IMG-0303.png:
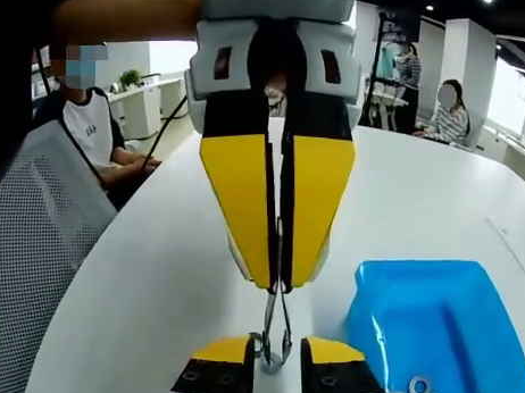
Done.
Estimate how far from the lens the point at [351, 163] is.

2.9 inches

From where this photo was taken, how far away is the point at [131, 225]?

10.2 inches

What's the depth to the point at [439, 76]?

118.7 inches

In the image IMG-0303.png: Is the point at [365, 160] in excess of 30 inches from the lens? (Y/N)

N

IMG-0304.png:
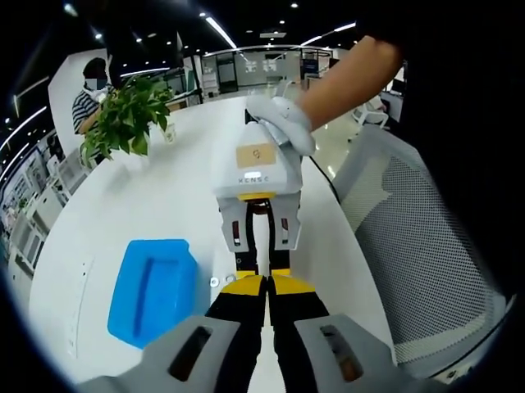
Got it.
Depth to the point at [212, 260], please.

10.0 inches

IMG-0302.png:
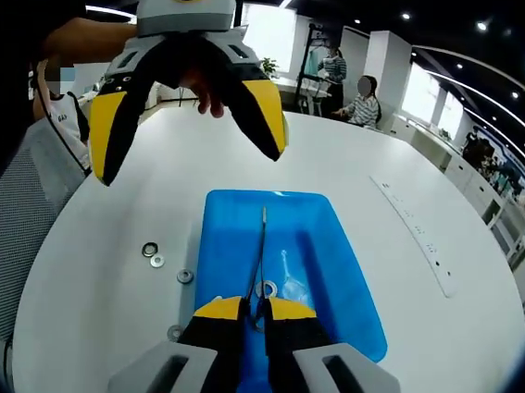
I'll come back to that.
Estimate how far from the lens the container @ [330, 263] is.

6.6 inches

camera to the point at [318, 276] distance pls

6.9 inches

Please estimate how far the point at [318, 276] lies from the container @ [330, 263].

0.8 inches

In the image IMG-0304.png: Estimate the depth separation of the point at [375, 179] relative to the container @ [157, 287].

2.8 inches

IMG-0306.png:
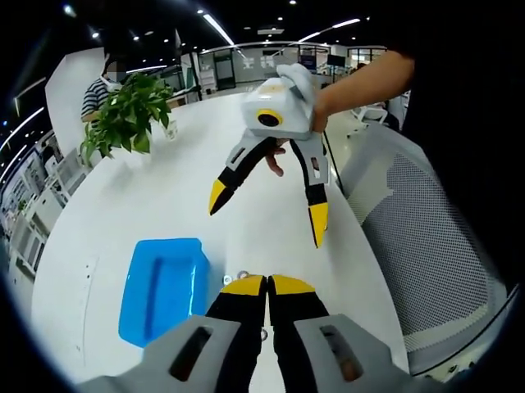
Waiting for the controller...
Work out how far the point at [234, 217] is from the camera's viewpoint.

12.5 inches

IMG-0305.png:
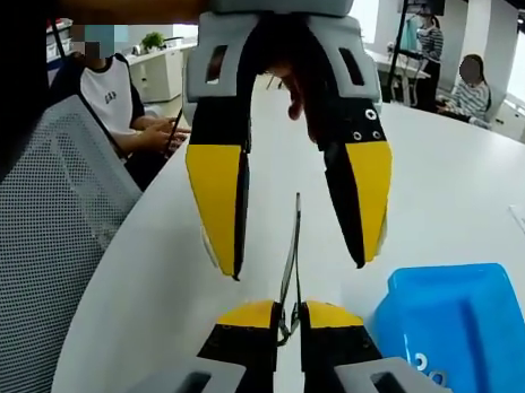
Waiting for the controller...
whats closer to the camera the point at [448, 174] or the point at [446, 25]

the point at [448, 174]

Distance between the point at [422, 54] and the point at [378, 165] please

74.7 inches

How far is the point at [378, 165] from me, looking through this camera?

3.4 inches

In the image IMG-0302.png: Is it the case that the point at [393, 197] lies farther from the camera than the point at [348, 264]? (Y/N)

Y

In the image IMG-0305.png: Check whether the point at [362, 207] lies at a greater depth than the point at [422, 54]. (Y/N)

N

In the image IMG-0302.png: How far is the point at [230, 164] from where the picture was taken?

13.1 inches

